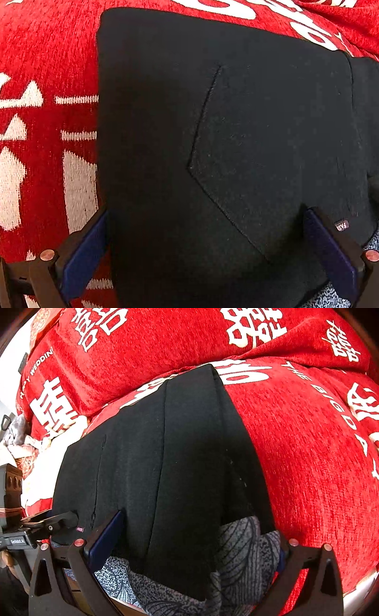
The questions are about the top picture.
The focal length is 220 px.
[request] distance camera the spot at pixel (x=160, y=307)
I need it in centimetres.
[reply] The estimated depth of the spot at pixel (x=160, y=307) from the camera is 8.8 cm.
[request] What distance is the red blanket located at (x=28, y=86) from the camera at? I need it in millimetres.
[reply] Relative to the camera, the red blanket located at (x=28, y=86) sits at a depth of 124 mm.
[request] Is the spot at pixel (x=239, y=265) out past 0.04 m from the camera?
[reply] yes
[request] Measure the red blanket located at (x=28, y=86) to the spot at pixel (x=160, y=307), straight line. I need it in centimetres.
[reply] The distance from the red blanket located at (x=28, y=86) to the spot at pixel (x=160, y=307) is 16.4 cm.
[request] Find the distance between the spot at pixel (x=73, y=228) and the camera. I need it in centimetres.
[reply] The distance between the lens and the spot at pixel (x=73, y=228) is 10.7 cm.
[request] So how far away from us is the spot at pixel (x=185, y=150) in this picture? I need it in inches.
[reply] Measured from the camera, the spot at pixel (x=185, y=150) is 3.7 in away.
